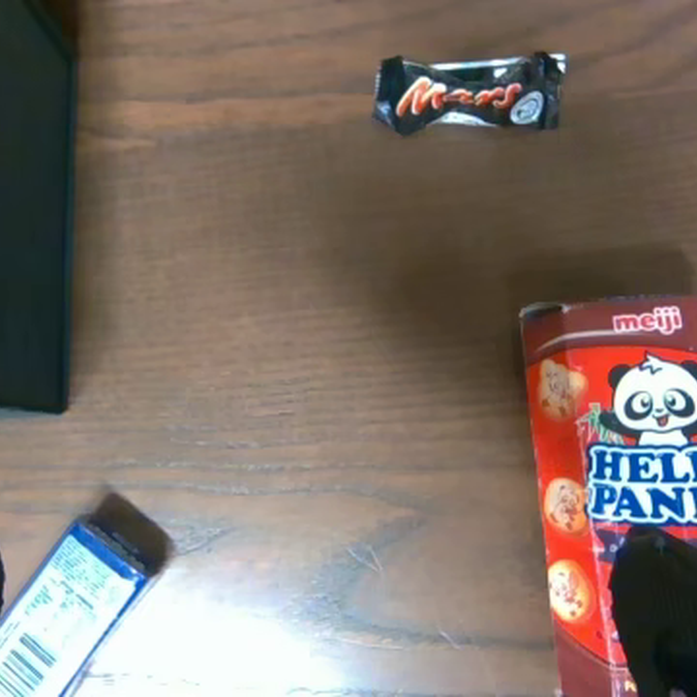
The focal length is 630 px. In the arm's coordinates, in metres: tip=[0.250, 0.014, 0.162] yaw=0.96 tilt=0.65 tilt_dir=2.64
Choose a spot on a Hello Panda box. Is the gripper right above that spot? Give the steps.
Hello Panda box: at (634, 415)
Going straight down, the gripper lands at: (339, 515)
Gap right in the picture ≈ 0.106 m
Gap up in the picture ≈ 0.037 m
Picture right, in the arm's axes = (cos(yaw), sin(yaw)) = (cos(0.96), sin(0.96)) = (0.574, 0.819)
Picture up, in the arm's axes = (-sin(yaw), cos(yaw)) = (-0.819, 0.574)
Move = gap right × picture right + gap up × picture up = 0.106 × (0.574, 0.819) + 0.037 × (-0.819, 0.574) = (0.031, 0.108) m
New position = tip + move = (0.250, 0.014) + (0.031, 0.108) = (0.281, 0.122) m
Distance to move = √(0.031² + 0.108²) = 0.112 m
Lined up (within 0.02 m)? 0.112 ≥ 0.02, so no
